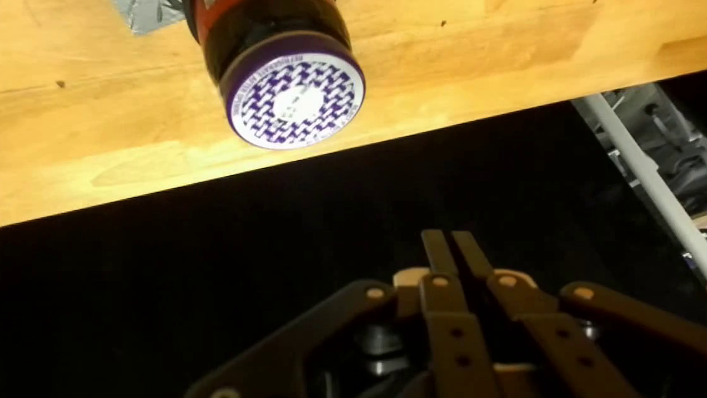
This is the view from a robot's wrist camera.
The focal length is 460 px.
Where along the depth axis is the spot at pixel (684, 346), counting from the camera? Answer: 0.098 m
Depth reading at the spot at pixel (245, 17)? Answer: 0.199 m
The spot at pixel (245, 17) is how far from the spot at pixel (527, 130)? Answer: 0.724 m
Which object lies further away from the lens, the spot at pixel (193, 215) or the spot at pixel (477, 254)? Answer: The spot at pixel (193, 215)
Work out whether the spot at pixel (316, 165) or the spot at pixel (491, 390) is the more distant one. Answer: The spot at pixel (316, 165)
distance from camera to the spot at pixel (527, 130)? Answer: 0.825 m
